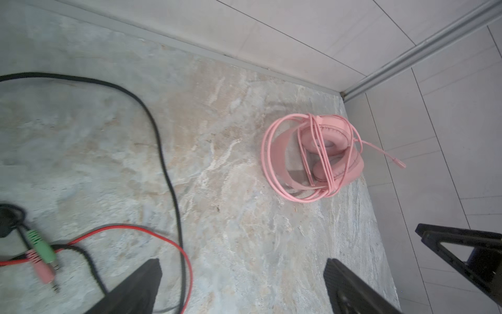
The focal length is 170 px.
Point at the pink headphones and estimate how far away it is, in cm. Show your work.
Location: (325, 133)
Edges: (314, 115), (341, 186)
Apparent span = √((341 - 314)² + (186 - 115)²) = 76 px
Actual span ≈ 14.8 cm
Depth = focal length · actual span / apparent span = 170 · 14.8 / 76 = 33.1 cm
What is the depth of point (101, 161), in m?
0.220
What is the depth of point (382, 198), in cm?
58.6
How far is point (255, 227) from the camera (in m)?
0.313
